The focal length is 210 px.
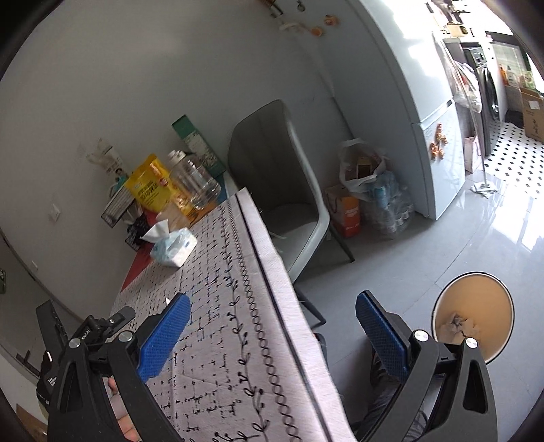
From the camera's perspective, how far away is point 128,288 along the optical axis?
0.635 m

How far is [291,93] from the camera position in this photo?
36.53 inches

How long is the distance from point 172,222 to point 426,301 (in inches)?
41.80

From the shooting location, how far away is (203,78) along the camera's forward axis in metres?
0.789

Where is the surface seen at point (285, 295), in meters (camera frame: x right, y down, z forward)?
(0.017, 0.080, 0.264)

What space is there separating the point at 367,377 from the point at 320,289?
0.552 meters

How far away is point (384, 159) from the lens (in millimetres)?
967

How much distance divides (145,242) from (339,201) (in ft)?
3.540

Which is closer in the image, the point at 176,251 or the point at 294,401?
the point at 294,401

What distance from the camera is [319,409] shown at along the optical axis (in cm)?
13.5

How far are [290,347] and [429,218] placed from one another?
118.3cm

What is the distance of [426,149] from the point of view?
66.7 centimetres

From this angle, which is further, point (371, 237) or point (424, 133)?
point (371, 237)

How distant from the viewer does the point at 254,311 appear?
254 mm

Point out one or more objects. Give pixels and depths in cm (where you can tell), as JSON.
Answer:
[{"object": "tan trash bin", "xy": [476, 306]}, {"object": "grey chair", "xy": [289, 190], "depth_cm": 93.9}, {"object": "fridge", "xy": [425, 119], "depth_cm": 59.9}]

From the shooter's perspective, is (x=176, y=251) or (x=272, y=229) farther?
(x=272, y=229)

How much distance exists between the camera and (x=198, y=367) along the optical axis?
0.227 metres

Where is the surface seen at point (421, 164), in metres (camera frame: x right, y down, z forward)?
(0.701, -0.322, 0.758)
